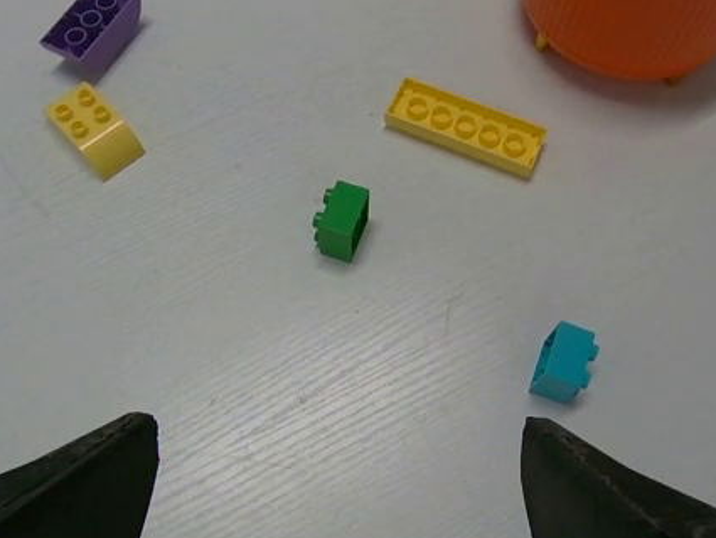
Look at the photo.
[request] After a vertical cut through the gripper's center, which piece, right or left, should I keep to get rid of the purple brick at (93, 31)?
[reply] Right
[request] A speaker who always confuses left and right asks for 'the left one' of the yellow brick at (427, 112) and the purple brick at (93, 31) in this picture. Which do they actually want, the purple brick at (93, 31) or the yellow brick at (427, 112)?
[reply] The yellow brick
[request] Working up from the photo's lower edge, would the yellow brick at (427, 112) be met later than the purple brick at (93, 31)?
[reply] No
